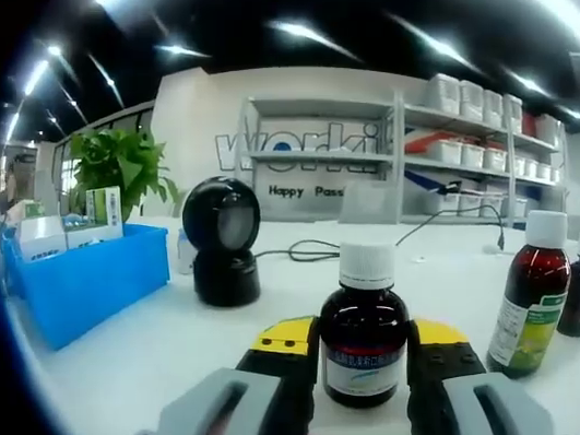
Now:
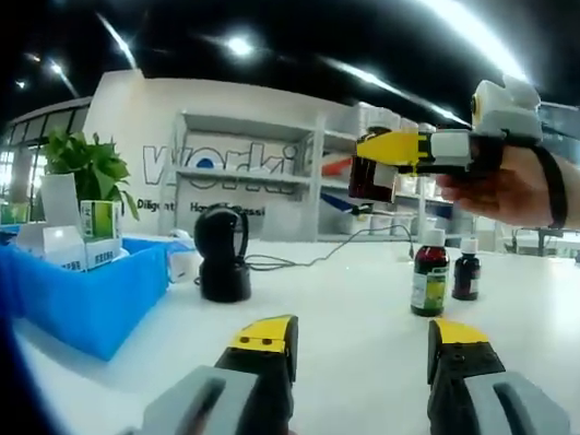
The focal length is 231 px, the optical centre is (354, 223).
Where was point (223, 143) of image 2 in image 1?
[299, 126]
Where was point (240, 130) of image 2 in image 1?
[315, 111]
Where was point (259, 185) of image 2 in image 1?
[340, 165]
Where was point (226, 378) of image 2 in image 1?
on the gripper
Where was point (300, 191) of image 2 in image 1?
[384, 170]
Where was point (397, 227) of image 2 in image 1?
[485, 208]
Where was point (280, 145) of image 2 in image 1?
[359, 124]
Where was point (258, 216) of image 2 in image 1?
[340, 197]
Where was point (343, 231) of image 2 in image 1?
[428, 211]
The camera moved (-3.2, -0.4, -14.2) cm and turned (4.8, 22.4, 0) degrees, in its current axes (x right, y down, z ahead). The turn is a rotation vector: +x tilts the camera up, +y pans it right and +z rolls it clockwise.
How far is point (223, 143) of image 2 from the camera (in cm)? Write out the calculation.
In image 1: (299, 126)
Lens distortion: too large to triangulate
Estimated depth ~ 226.0 cm
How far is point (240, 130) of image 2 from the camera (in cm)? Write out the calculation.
In image 1: (315, 111)
Lens distortion: too large to triangulate
Estimated depth ~ 221.6 cm
